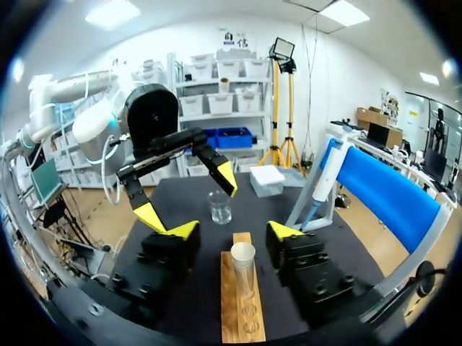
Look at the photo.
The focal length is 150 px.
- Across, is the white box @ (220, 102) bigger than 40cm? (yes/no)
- No
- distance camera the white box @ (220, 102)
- About 155.6cm
